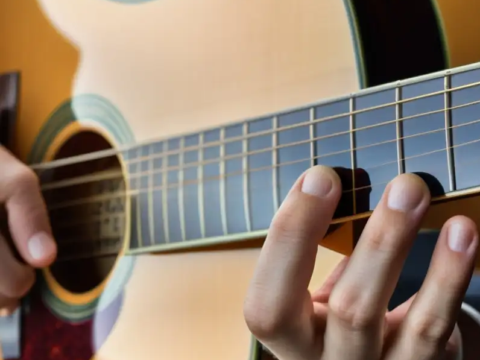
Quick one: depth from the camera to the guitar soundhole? 508 mm
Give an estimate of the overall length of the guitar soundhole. 100 mm
